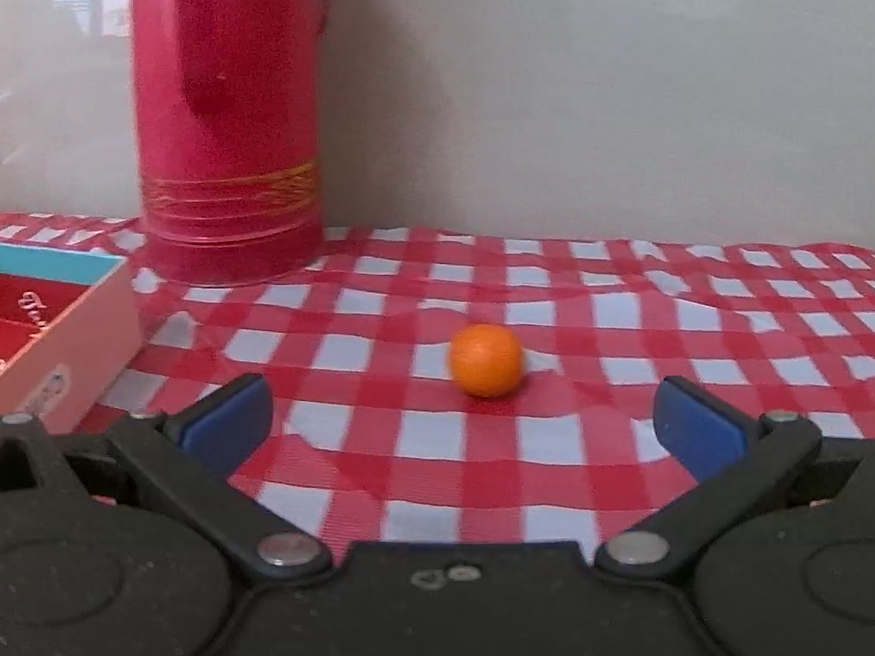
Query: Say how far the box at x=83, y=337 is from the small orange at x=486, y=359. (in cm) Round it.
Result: Approximately 20 cm.
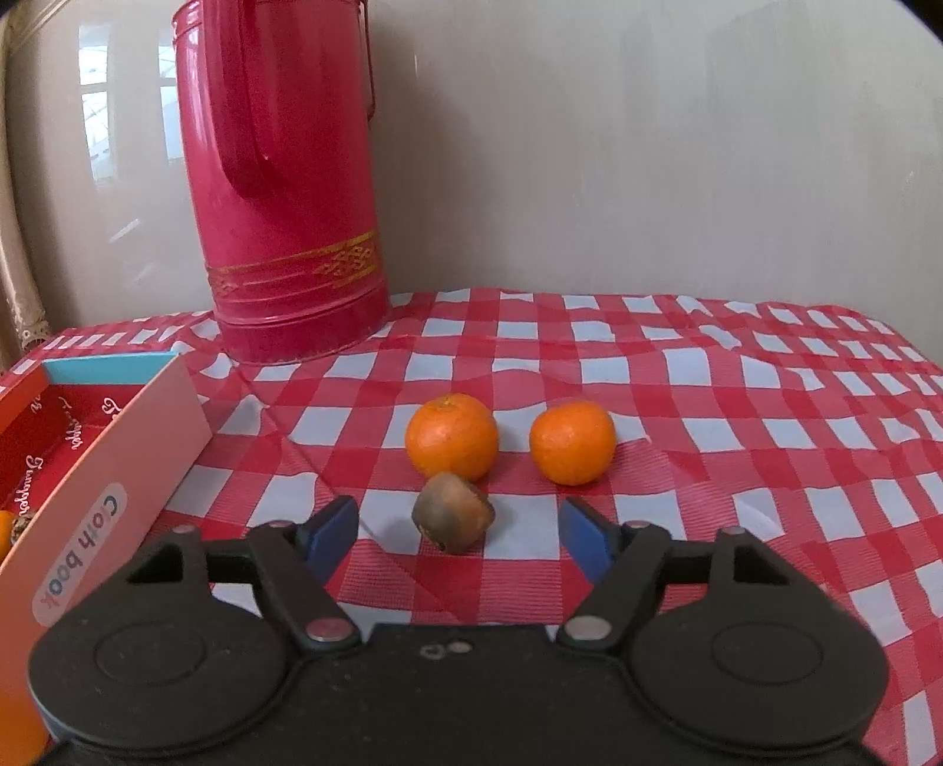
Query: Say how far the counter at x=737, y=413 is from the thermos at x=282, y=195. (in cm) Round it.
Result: Approximately 31 cm.
